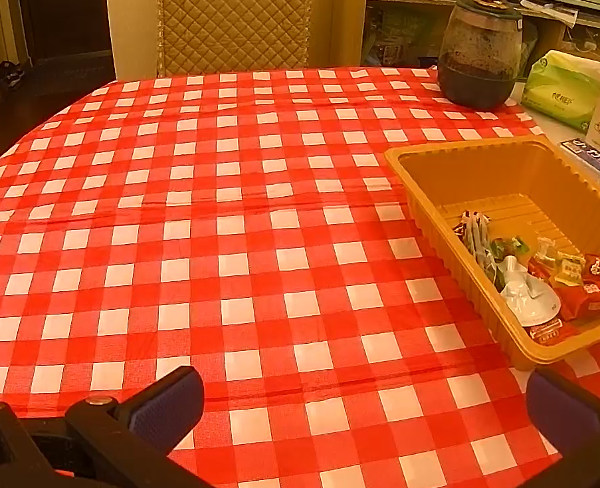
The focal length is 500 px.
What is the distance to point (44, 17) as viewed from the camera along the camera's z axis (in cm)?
271.8

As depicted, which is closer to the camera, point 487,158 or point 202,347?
point 202,347

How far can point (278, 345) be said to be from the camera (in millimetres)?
389

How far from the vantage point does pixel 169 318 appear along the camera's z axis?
40.9 cm

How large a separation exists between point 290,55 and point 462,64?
0.756m

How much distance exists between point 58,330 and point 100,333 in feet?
0.139

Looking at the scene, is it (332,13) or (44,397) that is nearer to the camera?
(44,397)

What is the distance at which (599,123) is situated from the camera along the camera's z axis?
0.605 metres

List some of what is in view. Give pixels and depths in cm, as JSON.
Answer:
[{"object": "red-checked tablecloth", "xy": [179, 242], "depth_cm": 47.9}, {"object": "white jelly cup", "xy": [528, 296], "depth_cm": 38.3}]

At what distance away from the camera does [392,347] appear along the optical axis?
387 millimetres

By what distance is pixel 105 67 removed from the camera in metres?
2.774

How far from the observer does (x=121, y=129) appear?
25.67 inches

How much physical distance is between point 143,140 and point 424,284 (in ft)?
1.348

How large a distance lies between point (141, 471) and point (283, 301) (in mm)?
353

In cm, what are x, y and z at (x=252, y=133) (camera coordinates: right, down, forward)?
(-6.5, -14.5, 64.0)

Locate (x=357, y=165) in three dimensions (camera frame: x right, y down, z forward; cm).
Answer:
(6.7, -9.4, 58.5)

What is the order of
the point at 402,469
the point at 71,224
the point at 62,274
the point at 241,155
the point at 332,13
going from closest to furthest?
1. the point at 402,469
2. the point at 62,274
3. the point at 71,224
4. the point at 241,155
5. the point at 332,13

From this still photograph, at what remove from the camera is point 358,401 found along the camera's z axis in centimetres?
34.9
